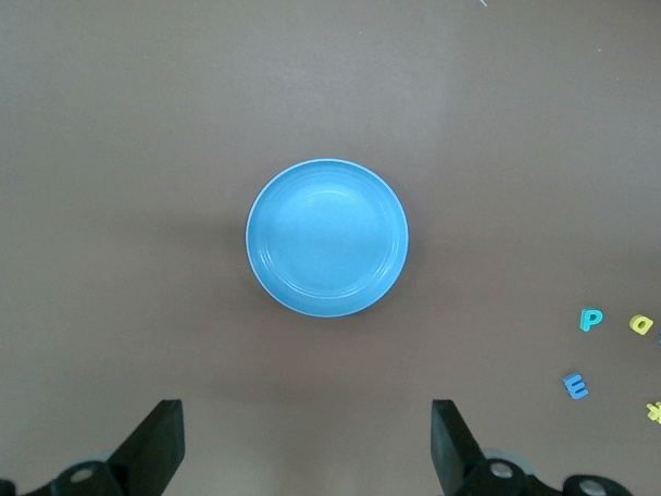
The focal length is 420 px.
Find the depth of the surface at (275, 436).
Answer:
23.6in
Camera-to-surface at (226, 125) range?
Answer:
19.9in
Would you say the surface at (185, 358) sits under 50in away from the camera? Write 1 for yes and 0 for no.
Answer:
1
At what distance from the camera does the surface at (74, 310) appear?
Answer:
21.7in
What's the z-distance of the surface at (515, 247) from the camera?
Answer:
21.6in
Give me the range from the camera to the surface at (651, 162).
Answer:
20.8in
